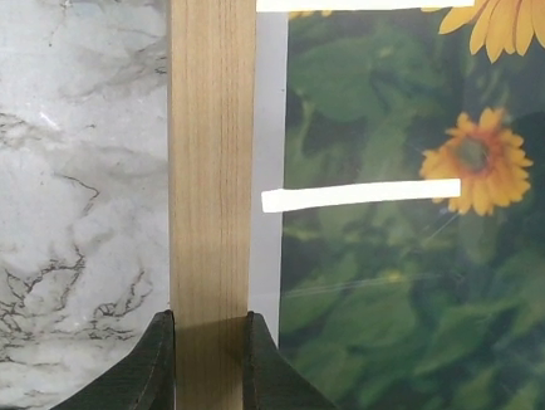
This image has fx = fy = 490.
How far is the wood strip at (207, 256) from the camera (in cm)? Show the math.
True size ≈ 2.0 cm
Edge pixels: (171, 256), (248, 256)
Apparent size = 248 − 171 = 77 px
Depth = focal length × true size ÷ apparent size = 490 × 2.0 ÷ 77 = 12.7 cm
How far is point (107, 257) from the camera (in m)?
0.20
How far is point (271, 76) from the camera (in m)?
0.17
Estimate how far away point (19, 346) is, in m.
0.20
